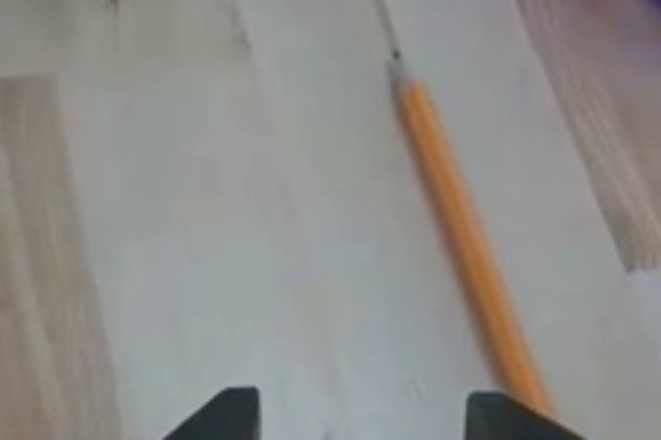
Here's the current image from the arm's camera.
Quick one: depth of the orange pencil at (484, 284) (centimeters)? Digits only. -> 24
